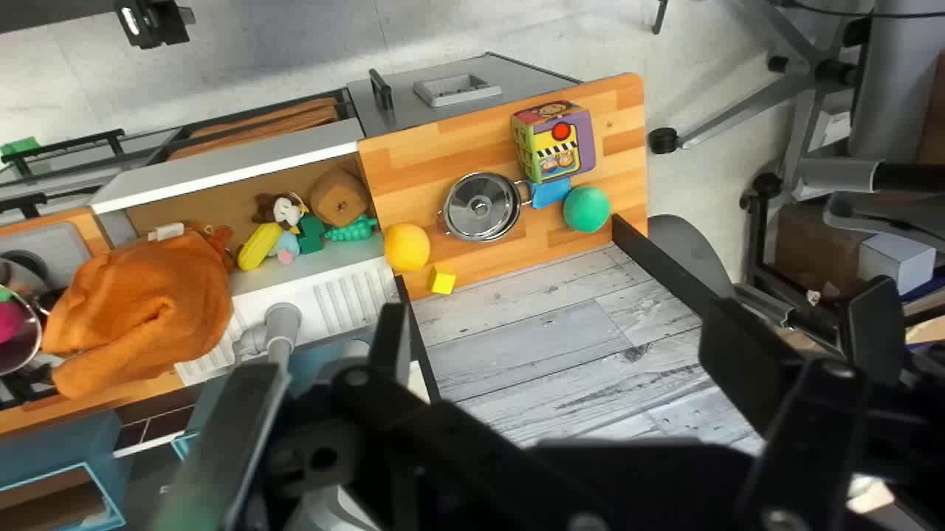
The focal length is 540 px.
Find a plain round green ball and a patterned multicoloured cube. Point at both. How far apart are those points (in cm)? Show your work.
Plain round green ball: at (587, 210), depth: about 74.1 cm
Patterned multicoloured cube: at (554, 144), depth: about 68.4 cm
Offset across the image: about 9.5 cm
Depth offset = 74.1 - 68.4 = 5.7 cm
Straight-line distance = sqrt(offset across the image^2 + depth offset^2) = sqrt(9.5^2 + 5.7^2) = 11.1 cm
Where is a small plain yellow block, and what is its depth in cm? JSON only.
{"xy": [442, 280], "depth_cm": 77.1}
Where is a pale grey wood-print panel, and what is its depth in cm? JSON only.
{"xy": [561, 354], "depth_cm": 65.5}
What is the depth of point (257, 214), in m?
0.763
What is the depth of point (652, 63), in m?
1.334
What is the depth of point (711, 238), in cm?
160.5
